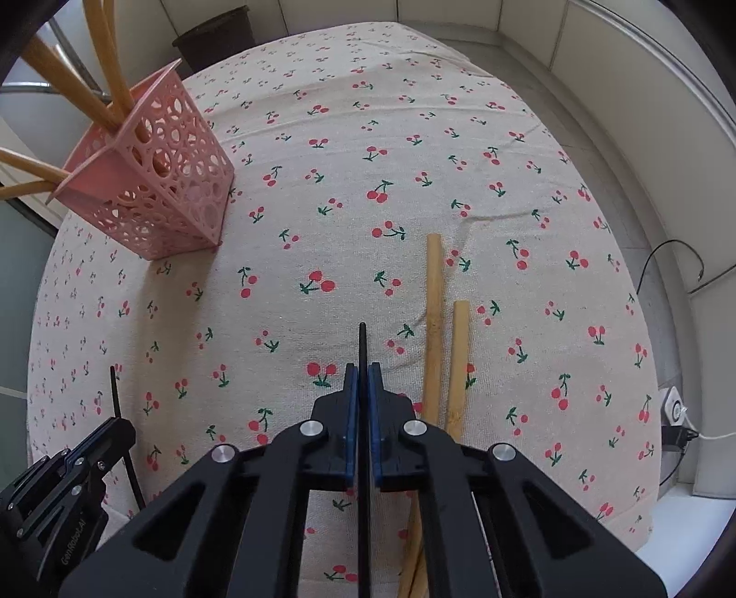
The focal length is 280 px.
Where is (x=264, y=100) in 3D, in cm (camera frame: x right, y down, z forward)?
(-9.1, -18.7, 19.9)

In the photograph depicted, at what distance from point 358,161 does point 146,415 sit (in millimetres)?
212

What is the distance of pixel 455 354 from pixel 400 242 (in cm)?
6.4

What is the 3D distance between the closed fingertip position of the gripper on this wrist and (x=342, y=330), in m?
0.027

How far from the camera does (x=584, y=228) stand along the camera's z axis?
13.8cm

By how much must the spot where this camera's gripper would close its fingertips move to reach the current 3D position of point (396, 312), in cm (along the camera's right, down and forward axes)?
(1.5, -3.3, 0.5)

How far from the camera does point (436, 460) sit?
2.39 inches

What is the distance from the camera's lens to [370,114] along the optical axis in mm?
182

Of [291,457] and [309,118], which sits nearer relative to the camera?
[291,457]

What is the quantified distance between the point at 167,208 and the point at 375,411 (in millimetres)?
136

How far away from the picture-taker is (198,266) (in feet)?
0.508

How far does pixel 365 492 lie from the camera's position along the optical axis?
4.17 inches

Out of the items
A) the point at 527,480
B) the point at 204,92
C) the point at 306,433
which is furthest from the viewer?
the point at 204,92

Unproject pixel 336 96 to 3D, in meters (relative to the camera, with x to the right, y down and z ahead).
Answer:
(-0.022, -0.174, 0.191)

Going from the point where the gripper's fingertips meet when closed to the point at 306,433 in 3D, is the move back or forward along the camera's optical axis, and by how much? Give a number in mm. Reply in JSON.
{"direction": "back", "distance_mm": 58}

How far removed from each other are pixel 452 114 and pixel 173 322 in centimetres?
24.7

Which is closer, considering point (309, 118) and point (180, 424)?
point (180, 424)

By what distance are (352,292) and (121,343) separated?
0.169m

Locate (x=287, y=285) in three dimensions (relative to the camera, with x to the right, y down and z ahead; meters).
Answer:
(-0.039, -0.010, 0.144)

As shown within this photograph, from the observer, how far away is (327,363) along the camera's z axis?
13.0cm

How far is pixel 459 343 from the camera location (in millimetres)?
123

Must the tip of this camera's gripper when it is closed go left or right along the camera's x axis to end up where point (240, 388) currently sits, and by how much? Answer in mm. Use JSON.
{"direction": "left", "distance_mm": 63}

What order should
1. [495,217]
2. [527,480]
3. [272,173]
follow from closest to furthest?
[527,480], [495,217], [272,173]

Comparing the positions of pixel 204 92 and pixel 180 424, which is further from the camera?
pixel 204 92

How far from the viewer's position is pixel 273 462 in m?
0.060

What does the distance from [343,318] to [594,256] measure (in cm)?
15.8

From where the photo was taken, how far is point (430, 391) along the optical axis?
0.119 meters
